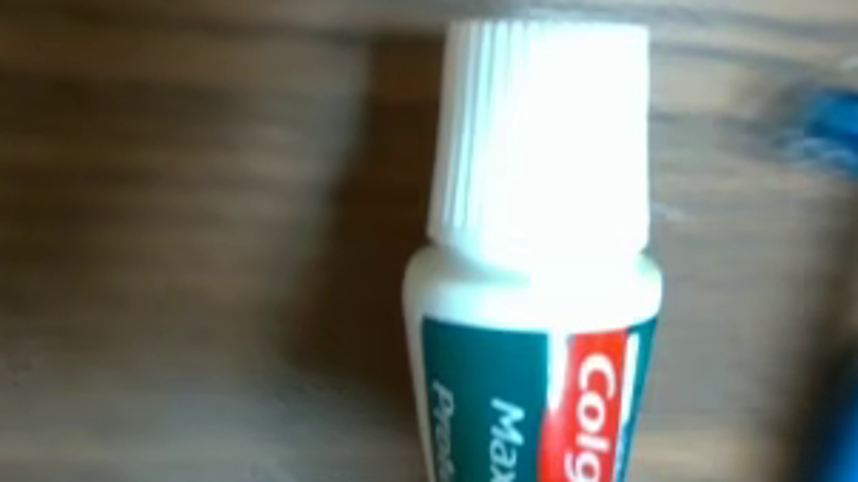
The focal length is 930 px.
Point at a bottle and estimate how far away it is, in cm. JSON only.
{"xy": [534, 280], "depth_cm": 6.8}
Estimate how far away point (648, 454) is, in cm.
12.3
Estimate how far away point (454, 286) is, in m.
0.07
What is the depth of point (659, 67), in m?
0.10
